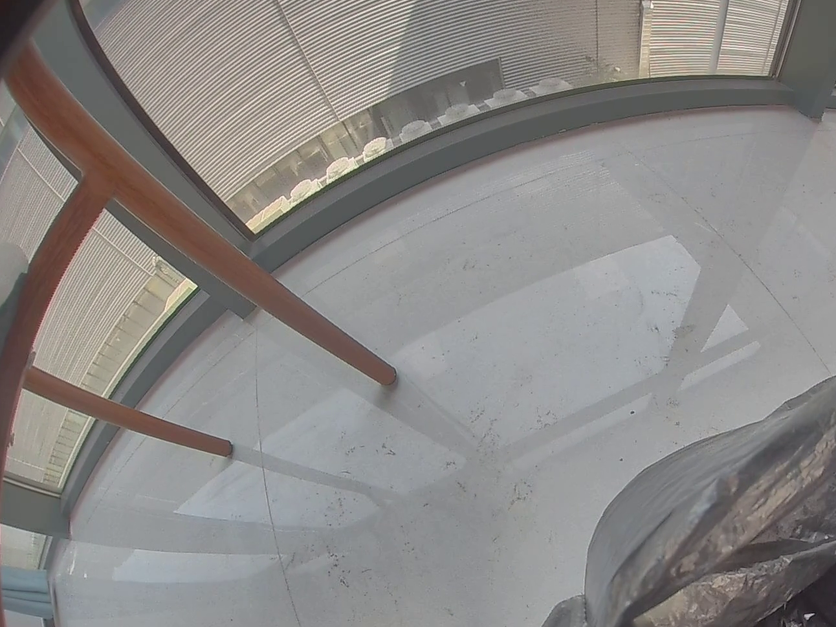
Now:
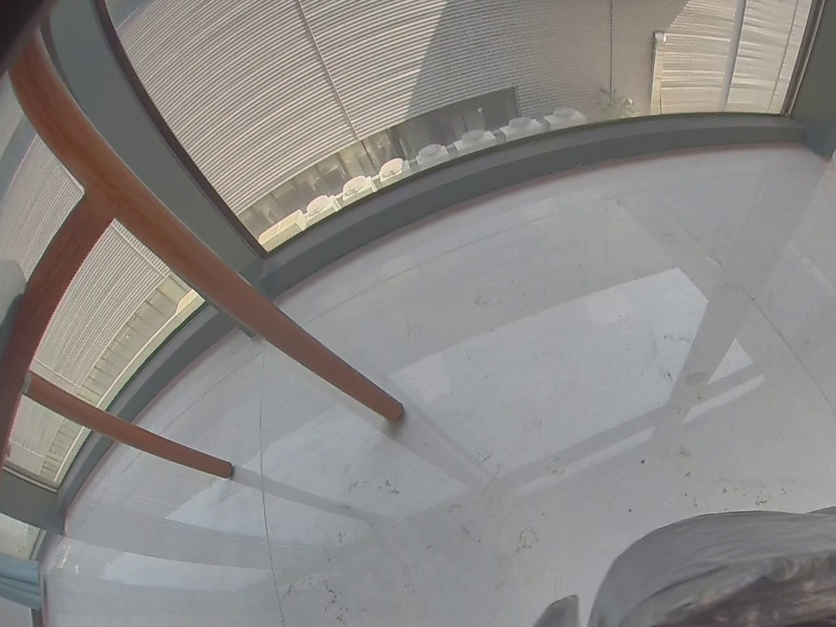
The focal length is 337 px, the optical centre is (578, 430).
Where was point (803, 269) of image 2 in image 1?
[791, 227]
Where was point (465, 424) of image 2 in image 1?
[458, 385]
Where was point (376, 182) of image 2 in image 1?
[360, 161]
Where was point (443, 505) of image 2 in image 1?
[439, 464]
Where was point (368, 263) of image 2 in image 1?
[356, 237]
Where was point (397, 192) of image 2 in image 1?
[381, 166]
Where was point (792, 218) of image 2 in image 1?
[780, 178]
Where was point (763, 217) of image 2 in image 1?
[751, 176]
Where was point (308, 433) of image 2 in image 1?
[304, 405]
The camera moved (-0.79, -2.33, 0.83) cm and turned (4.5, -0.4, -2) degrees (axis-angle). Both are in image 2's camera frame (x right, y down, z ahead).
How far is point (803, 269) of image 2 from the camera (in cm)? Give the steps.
In image 1: (791, 227)
Lens distortion: too large to triangulate
Depth by eye ≈ 52.8 cm
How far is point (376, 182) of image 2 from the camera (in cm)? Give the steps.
In image 1: (360, 161)
Lens distortion: too large to triangulate
Depth by eye ≈ 51.4 cm
